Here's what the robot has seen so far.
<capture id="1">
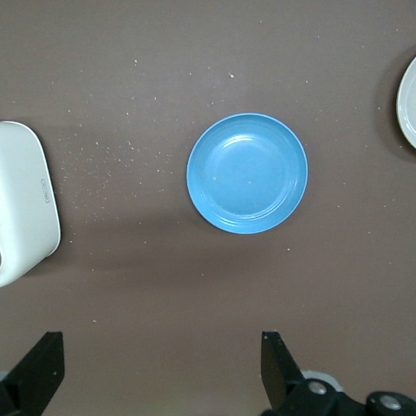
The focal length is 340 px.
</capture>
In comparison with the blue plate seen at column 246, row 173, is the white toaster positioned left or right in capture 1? left
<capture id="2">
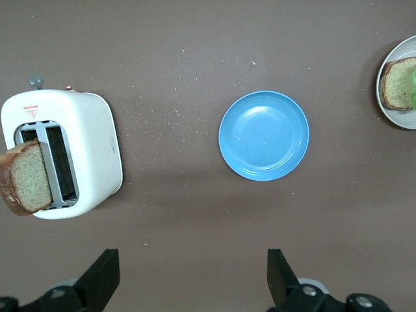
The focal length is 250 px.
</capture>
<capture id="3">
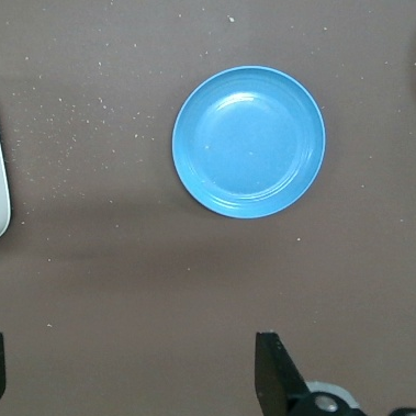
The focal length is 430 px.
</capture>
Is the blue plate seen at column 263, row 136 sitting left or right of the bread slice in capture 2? right
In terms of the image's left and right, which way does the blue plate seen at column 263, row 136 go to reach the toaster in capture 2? left
